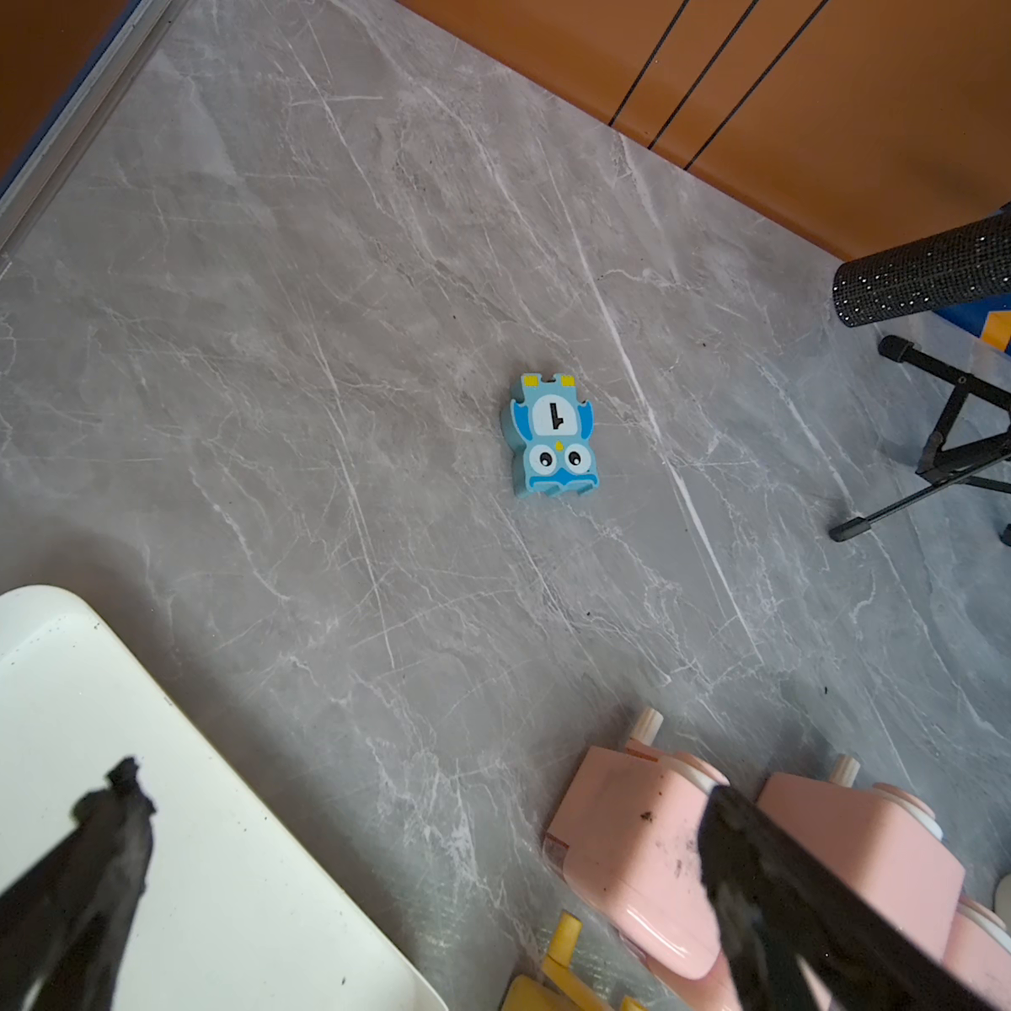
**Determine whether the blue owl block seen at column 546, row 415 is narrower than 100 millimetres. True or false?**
True

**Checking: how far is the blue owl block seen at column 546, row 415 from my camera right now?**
It's about 13.5 inches away.

